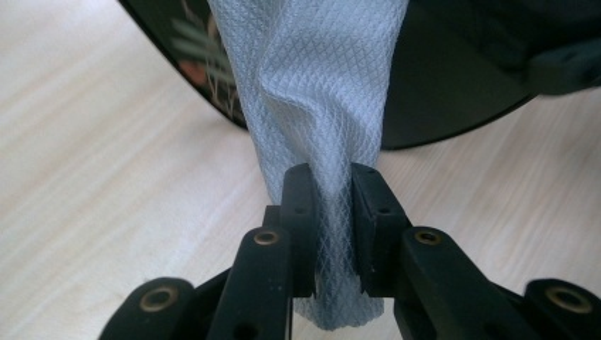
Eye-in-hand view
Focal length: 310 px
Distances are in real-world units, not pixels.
distance between the spot at <260, 177> and the spot at <50, 323> - 133 millimetres
farther item, the spot at <217, 251> vs the spot at <583, 82> - the spot at <217, 251>
the spot at <50, 323> camera depth - 159 millimetres
the spot at <570, 224> depth (from camera) - 207 millimetres
lens-to-spot at <532, 310> distance - 56 millimetres
the spot at <78, 310> depth (from camera) - 162 millimetres
distance from camera to the spot at <260, 177> - 192 millimetres
